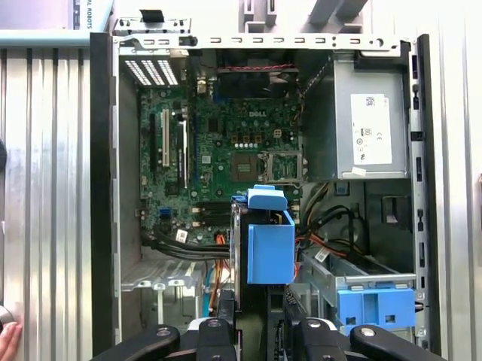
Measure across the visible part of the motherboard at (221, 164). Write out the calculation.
Actual size ≈ 24.4 cm
Edge pixels: (141, 164), (304, 165)
Size in the image = sqrt((304 - 141)^2 + (165 - 164)^2) = 163 px
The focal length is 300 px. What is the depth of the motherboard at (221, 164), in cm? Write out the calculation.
Depth = focal length * actual size / size in the image = 300 * 24.4 / 163 = 44.9 cm
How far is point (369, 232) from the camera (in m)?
0.46
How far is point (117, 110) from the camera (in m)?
0.31
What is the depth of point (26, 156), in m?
0.46
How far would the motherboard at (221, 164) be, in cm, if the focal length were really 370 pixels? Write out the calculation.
Depth = focal length * actual size / size in the image = 370 * 24.4 / 163 = 55.4 cm
